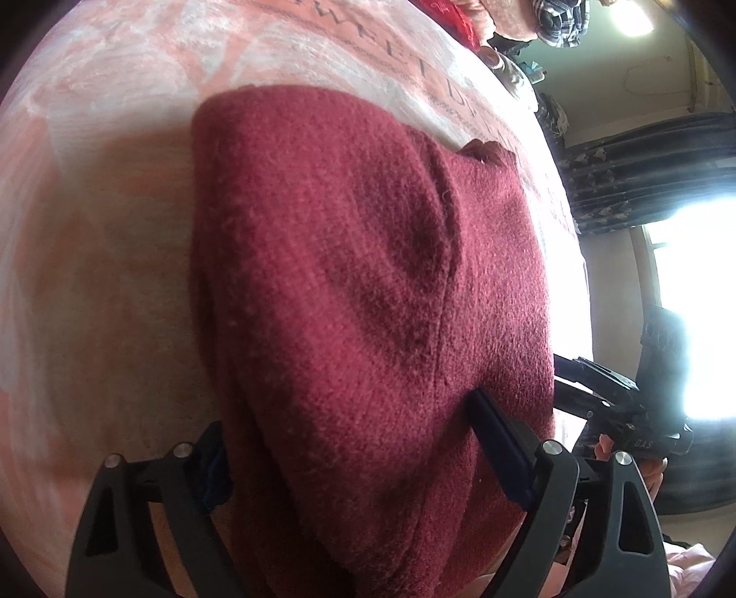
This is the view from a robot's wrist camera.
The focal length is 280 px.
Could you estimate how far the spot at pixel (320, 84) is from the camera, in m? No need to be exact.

0.13 m

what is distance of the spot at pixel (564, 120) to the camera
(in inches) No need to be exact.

54 in

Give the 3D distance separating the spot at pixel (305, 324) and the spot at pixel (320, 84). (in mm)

159 mm

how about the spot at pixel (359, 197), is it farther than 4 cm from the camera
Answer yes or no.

yes

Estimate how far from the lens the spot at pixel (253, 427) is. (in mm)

70 mm

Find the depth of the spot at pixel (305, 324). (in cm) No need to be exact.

7 cm

